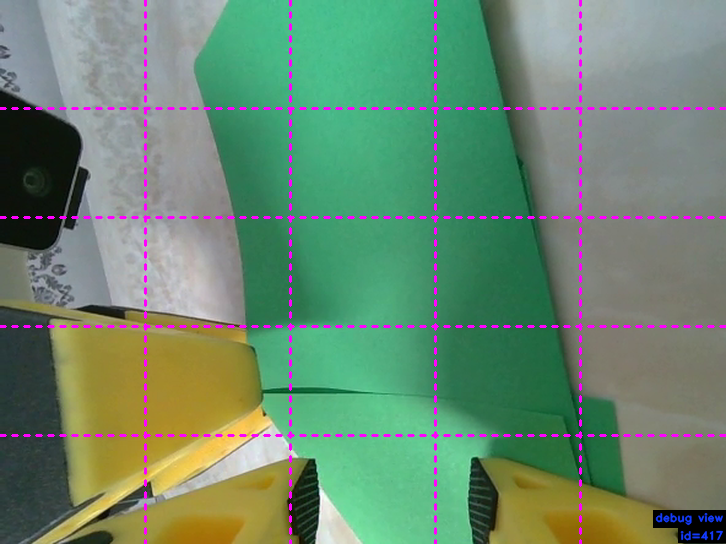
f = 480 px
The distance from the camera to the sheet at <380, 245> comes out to 10.1 centimetres.
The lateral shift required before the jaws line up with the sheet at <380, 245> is 0.3 centimetres left.
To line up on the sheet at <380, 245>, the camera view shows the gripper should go up.
